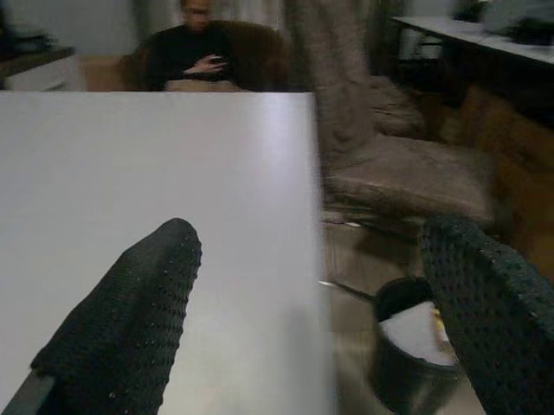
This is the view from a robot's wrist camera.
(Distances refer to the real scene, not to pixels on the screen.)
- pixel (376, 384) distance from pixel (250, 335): 774 mm.
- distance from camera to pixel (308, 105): 570 mm.
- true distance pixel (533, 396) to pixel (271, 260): 213 mm.
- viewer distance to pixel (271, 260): 268 mm.
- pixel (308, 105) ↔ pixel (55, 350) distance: 554 mm.
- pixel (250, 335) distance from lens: 212 mm.
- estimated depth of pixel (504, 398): 67 mm.
